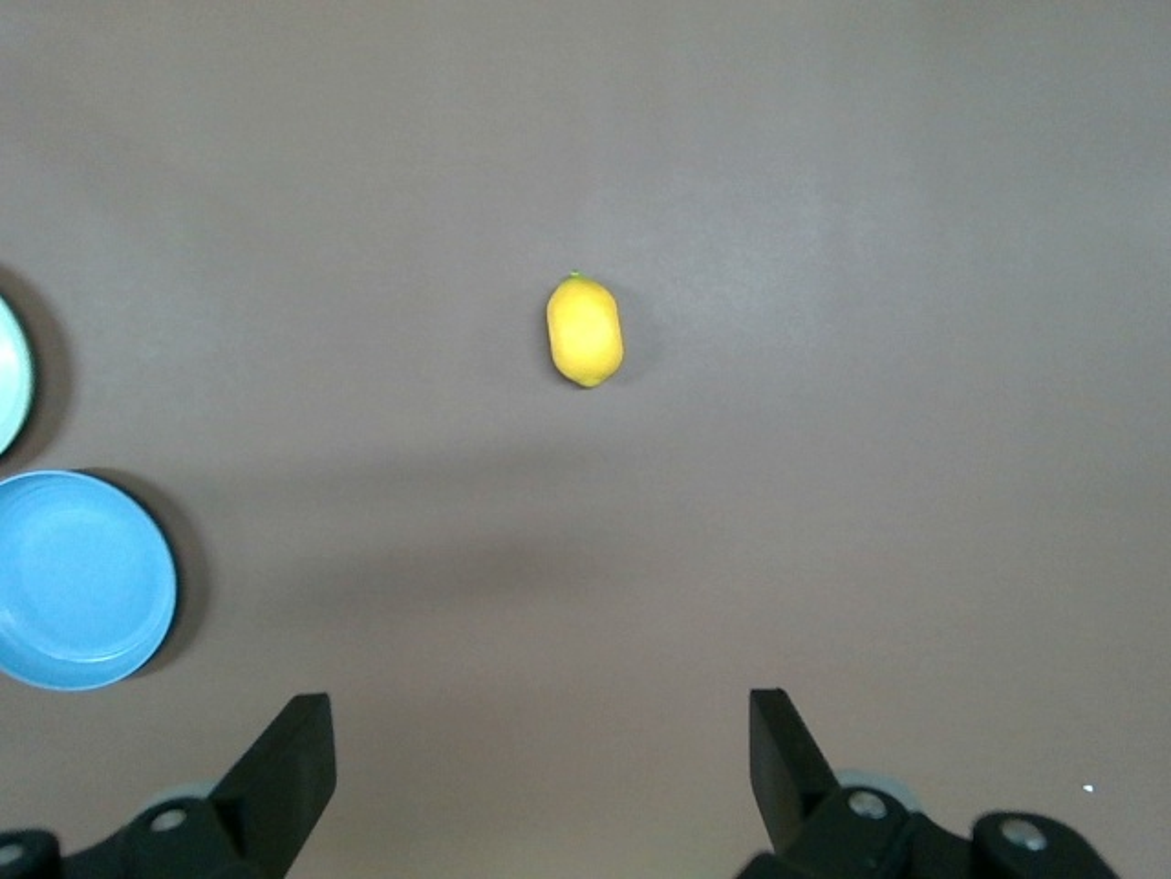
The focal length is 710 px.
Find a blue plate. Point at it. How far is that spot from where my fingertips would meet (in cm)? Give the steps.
Where the fingertips would meet: pixel (543, 700), depth ≈ 16.4 cm
Blue plate: pixel (74, 577), depth ≈ 63.7 cm
Forward = object depth - fingertip depth = 63.7 - 16.4 = 47.3 cm
Right of the fingertips ≈ -45.8 cm
Down from the fingertips ≈ 6.3 cm
Distance = √(forward² + right² + down²) = √(47.3² + (-45.8)² + 6.3²) = 66.1 cm
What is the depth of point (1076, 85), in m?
0.57
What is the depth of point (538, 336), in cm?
60.6
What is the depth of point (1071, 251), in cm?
58.6
